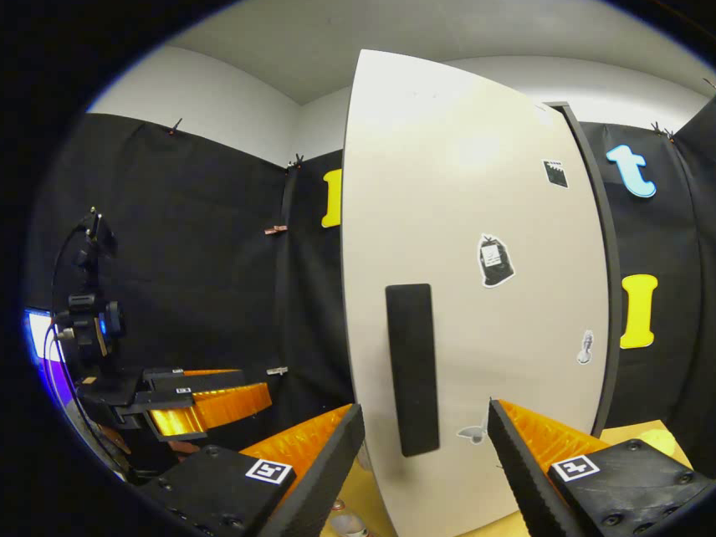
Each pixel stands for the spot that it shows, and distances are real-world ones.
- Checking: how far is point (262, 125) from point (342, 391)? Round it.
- 160 cm
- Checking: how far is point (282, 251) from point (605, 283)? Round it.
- 119 cm
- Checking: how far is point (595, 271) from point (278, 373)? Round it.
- 117 cm
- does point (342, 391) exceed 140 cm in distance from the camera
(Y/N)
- N
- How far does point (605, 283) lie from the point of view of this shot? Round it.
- 22 cm
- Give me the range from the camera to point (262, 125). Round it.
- 130 cm
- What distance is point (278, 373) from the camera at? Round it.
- 106 cm
